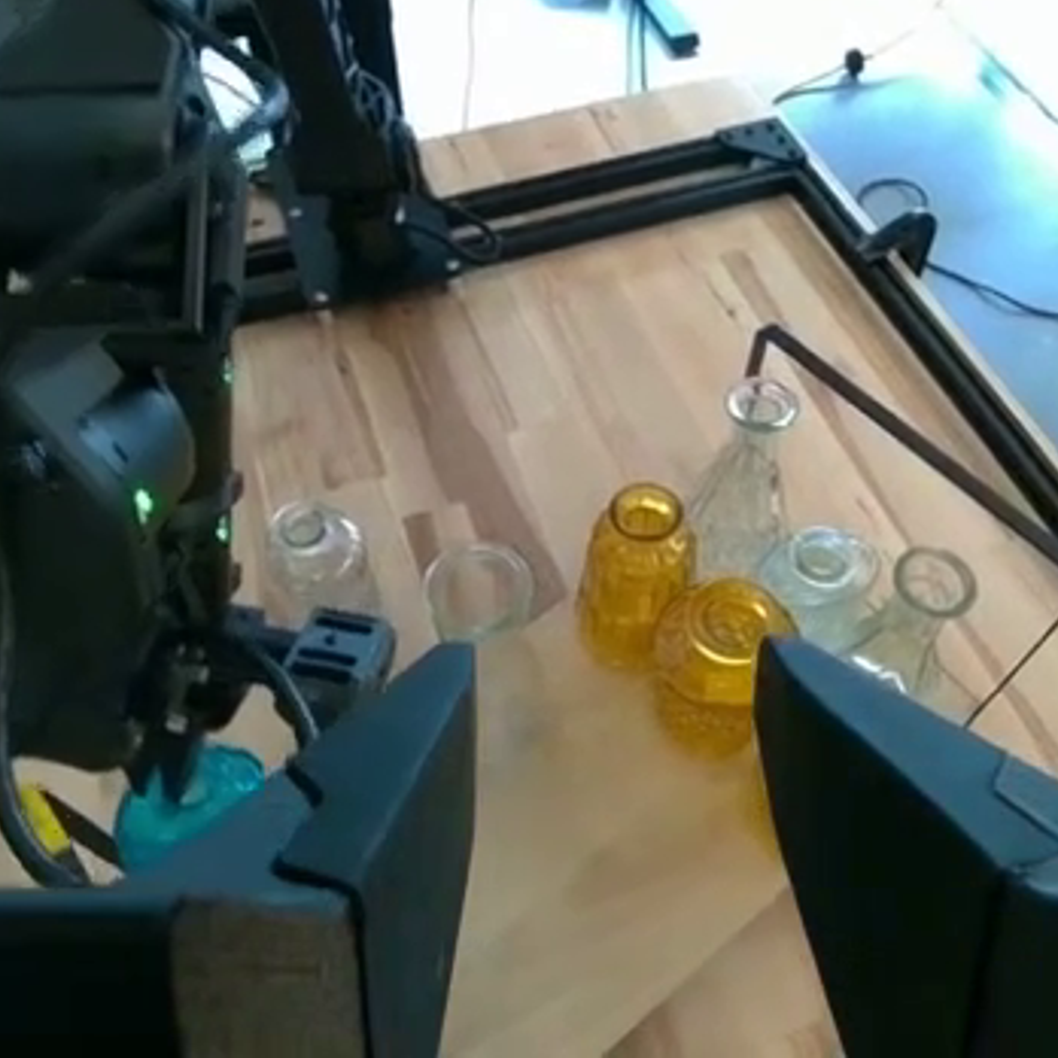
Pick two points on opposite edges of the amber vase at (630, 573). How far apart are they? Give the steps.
Real size ≈ 4.9 cm
Edges: (586, 559), (679, 590)
Size in the image = √((679 − 586)² + (590 − 559)²) = 98 px
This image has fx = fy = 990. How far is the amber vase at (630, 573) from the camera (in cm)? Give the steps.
Depth = focal length × real size ÷ size in the image = 990 × 4.9 ÷ 98 = 49.5 cm
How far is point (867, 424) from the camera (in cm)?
71.3
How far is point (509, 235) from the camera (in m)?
0.83
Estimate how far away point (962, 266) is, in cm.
206.6
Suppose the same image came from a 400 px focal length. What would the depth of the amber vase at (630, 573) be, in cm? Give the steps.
Depth = focal length × real size ÷ size in the image = 400 × 4.9 ÷ 98 = 20.0 cm
